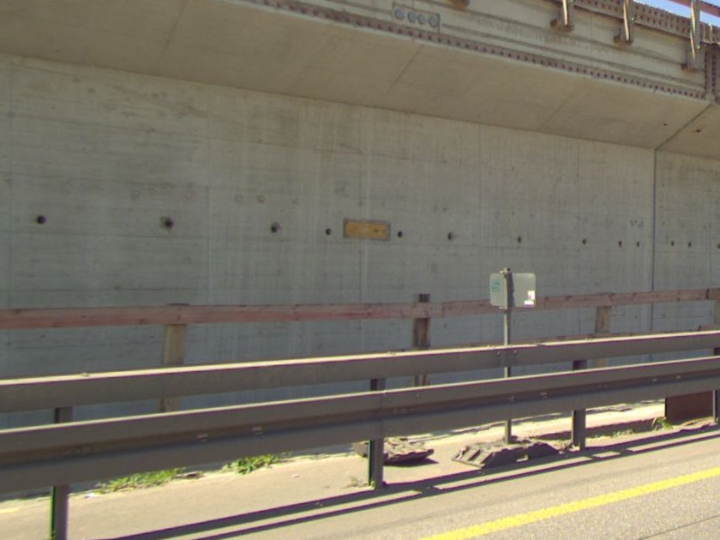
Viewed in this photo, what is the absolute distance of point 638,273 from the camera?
12.3 m

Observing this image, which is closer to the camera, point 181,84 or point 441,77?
point 181,84

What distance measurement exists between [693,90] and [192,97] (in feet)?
22.5

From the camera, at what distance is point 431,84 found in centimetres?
999

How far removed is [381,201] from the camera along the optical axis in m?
10.2

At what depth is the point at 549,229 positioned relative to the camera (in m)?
11.5

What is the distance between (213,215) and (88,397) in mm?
4280

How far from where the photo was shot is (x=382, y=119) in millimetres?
10214

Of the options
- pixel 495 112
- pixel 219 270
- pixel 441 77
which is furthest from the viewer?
pixel 495 112

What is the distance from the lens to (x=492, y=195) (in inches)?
433

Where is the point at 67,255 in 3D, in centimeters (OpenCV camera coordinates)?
(-263, -13, 858)

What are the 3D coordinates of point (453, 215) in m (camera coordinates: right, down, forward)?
(1.20, -0.67, 10.72)

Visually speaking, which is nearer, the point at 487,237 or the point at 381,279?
the point at 381,279

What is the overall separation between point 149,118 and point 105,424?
9.40ft

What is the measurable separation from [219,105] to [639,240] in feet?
21.3

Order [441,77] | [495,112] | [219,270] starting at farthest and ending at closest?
[495,112], [441,77], [219,270]

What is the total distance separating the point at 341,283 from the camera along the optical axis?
9.93 meters

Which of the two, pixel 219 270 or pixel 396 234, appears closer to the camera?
pixel 219 270

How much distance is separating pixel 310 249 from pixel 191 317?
102 inches

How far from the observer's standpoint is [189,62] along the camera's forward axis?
29.2ft

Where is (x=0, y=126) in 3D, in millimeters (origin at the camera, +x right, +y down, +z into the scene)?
(-3098, -1228, 8323)

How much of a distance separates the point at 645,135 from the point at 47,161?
26.2 ft

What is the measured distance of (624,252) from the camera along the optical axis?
1220cm
